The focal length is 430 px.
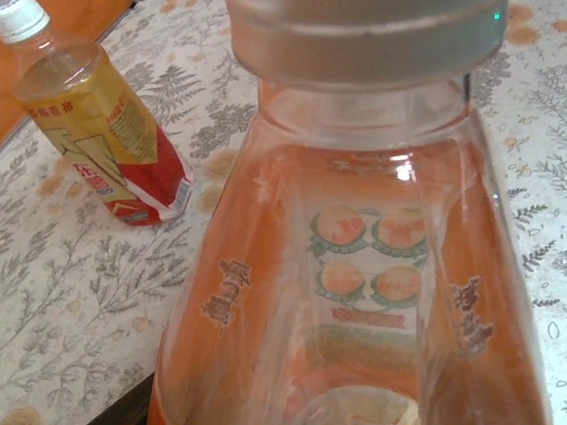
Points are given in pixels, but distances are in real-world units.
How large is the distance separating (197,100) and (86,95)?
0.698ft

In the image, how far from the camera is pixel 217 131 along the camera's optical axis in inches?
17.30

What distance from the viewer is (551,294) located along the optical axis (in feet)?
0.807

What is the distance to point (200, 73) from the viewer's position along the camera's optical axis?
1.709ft

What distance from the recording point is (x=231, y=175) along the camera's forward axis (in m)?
0.384

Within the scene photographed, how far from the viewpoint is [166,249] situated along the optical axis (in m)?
0.357

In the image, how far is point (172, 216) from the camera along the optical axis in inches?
14.56

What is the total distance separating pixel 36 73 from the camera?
0.274 m

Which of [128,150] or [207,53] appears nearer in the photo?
[128,150]

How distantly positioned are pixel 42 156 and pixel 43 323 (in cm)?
23.6

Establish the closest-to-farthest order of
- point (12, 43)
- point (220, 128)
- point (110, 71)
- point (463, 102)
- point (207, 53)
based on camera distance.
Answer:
point (12, 43) → point (110, 71) → point (463, 102) → point (220, 128) → point (207, 53)

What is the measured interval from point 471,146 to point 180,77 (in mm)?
353

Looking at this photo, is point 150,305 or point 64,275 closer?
point 150,305

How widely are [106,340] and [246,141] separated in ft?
0.679

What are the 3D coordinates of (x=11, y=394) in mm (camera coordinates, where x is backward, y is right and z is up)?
(-311, -196, -132)

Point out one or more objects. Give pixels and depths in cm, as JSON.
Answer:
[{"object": "slim capped amber bottle", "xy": [97, 122], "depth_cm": 29.3}]

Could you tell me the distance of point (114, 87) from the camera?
29.7cm

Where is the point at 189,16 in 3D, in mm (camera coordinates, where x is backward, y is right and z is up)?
(-631, -135, 281)
